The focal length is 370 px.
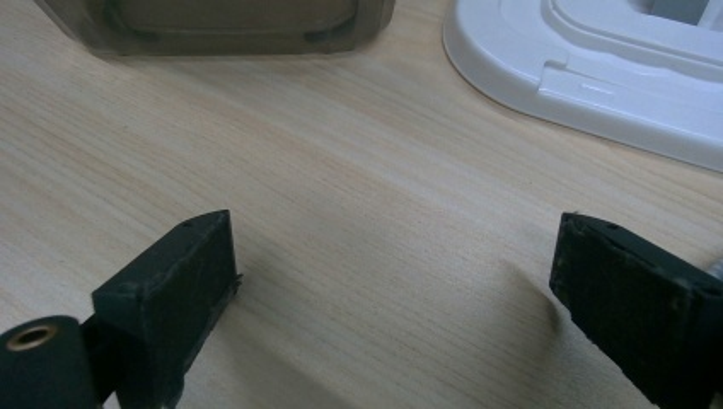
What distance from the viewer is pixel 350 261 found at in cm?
10.5

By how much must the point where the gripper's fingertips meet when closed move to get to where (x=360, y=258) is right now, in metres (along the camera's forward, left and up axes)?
(-0.007, 0.009, -0.009)

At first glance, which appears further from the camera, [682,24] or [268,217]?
[682,24]

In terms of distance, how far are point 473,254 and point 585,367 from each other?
39 millimetres

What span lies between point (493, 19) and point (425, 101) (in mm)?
44

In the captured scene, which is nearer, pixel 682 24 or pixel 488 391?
pixel 488 391

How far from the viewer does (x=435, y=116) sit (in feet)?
0.434

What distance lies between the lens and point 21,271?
101 millimetres

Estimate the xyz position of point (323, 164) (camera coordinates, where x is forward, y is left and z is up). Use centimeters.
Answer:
(12.1, 1.2, 1.3)

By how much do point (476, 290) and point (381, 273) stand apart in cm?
2.7

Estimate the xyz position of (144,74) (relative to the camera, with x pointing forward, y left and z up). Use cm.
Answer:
(13.9, 8.2, 4.9)

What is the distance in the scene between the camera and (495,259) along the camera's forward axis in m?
0.106

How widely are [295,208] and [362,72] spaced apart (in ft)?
0.207

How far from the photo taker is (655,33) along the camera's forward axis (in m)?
0.140

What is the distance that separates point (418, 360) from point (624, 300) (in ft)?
0.156

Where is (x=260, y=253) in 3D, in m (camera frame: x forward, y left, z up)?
(0.105, 0.029, -0.014)

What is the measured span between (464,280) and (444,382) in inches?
1.07

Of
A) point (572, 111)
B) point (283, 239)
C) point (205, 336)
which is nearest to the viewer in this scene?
point (205, 336)

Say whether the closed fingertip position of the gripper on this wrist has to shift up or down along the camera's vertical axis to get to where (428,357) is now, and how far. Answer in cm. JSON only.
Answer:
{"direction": "down", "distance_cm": 3.2}

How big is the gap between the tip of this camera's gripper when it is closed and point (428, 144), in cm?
3.3

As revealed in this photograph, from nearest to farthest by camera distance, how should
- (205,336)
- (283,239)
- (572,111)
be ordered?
1. (205,336)
2. (283,239)
3. (572,111)

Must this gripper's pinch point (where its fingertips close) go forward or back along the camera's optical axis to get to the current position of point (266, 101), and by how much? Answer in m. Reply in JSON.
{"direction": "forward", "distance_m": 0.021}

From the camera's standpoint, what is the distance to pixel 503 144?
12.7 centimetres

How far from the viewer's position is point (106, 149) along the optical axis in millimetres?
121

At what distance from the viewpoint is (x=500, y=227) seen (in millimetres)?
111

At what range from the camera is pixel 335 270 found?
0.339ft

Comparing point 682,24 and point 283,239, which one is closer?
point 283,239
